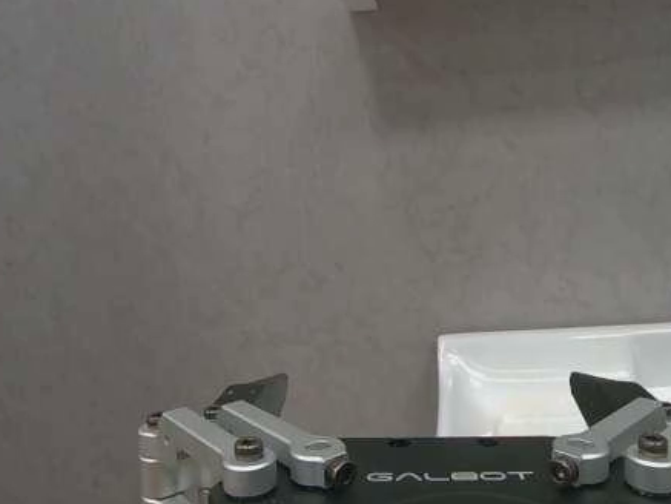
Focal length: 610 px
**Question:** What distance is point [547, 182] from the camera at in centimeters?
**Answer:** Somewhere near 64.4 centimetres.

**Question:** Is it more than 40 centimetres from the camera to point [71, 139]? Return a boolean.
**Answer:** True

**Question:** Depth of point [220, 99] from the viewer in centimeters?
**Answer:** 68.6 centimetres from the camera.

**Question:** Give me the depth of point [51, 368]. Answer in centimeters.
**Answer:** Point [51, 368] sits about 79.2 centimetres away.

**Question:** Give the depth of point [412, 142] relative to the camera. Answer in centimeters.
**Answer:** I'd estimate 66.0 centimetres.

